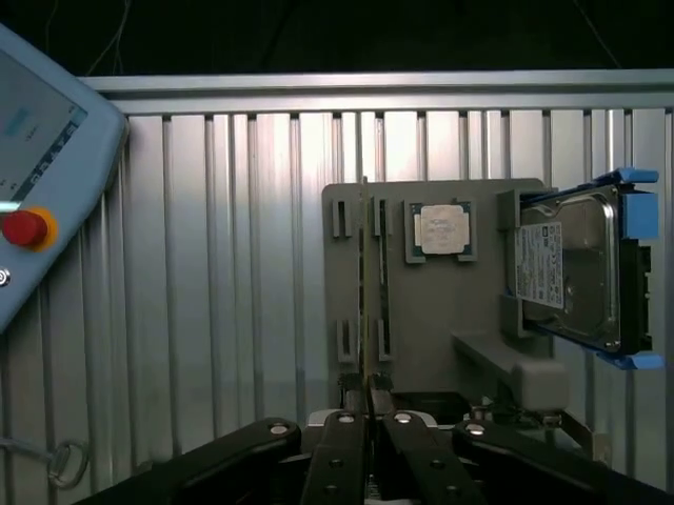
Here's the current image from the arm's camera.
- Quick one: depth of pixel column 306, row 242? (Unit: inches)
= 15
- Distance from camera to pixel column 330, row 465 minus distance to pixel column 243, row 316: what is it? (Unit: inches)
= -12
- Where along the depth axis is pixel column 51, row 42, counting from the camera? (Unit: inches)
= 48
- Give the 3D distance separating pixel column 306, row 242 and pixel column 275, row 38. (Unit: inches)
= 40
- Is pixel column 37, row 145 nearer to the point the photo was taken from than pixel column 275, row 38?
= Yes
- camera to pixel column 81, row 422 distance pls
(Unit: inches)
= 15
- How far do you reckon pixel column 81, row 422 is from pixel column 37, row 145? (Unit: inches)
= 10
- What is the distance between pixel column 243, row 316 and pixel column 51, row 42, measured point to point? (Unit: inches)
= 52
